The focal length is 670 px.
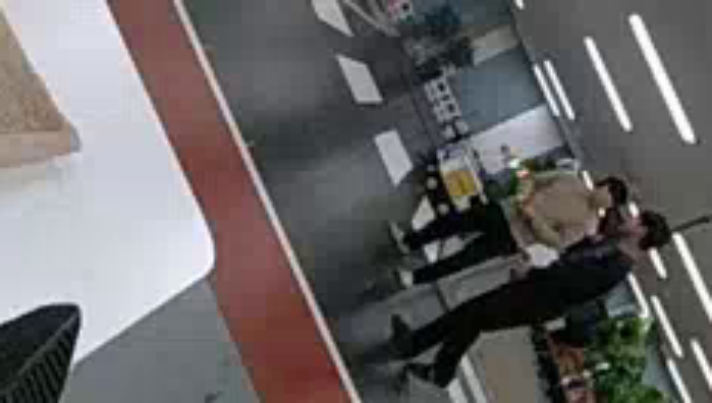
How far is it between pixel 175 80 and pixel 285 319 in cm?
110.5

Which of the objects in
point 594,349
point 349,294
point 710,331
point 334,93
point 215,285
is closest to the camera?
point 215,285

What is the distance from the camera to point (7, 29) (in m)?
0.396

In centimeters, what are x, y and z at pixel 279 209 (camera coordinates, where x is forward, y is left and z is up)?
(331.6, 38.3, -3.4)

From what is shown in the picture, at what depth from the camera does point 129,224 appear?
46.5cm

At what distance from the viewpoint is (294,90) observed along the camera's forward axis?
15.166 ft

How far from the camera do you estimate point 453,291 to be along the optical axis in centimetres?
717.4

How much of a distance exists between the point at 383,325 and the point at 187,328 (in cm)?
232.3

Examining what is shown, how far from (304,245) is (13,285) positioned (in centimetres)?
312.5

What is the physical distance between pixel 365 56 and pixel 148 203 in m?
8.624

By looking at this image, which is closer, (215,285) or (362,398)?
(215,285)

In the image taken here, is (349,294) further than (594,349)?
No

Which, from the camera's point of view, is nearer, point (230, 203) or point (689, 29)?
point (230, 203)

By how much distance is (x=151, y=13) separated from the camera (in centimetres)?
276.7

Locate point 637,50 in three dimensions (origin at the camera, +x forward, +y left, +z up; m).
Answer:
(6.480, -2.760, 1.491)

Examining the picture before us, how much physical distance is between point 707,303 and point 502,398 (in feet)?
9.822

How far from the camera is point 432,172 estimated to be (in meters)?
9.638

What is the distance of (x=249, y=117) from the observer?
11.265 ft

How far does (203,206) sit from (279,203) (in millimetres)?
848

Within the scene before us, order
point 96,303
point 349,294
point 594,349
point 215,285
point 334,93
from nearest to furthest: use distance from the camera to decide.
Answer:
point 96,303 < point 215,285 < point 349,294 < point 334,93 < point 594,349

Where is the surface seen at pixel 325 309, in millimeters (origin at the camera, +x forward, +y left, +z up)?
(3380, 157, -537)

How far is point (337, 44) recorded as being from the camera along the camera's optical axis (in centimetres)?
733.4

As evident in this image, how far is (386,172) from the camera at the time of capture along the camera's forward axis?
21.991 ft
